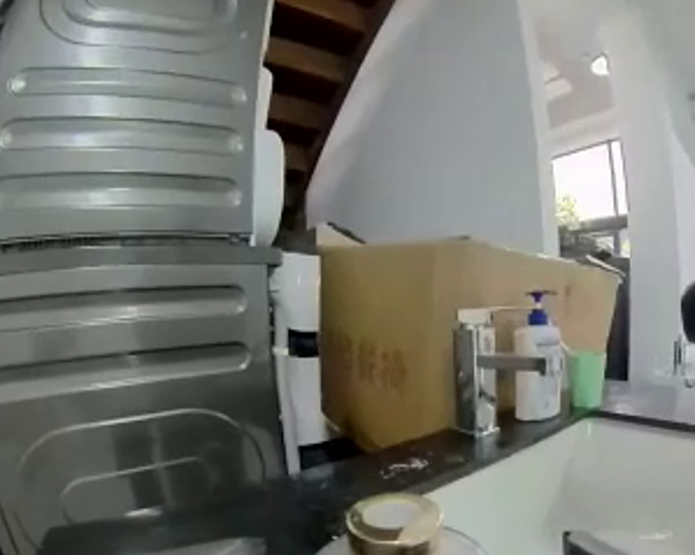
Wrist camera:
Q1. What distance is pixel (380,56) from the camera at? Write numbers in words.
A1. One hundred eighty-three centimetres.

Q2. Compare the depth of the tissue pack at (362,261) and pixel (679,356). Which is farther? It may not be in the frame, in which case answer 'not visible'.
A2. not visible

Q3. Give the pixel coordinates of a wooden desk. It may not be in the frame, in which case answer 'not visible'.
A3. not visible

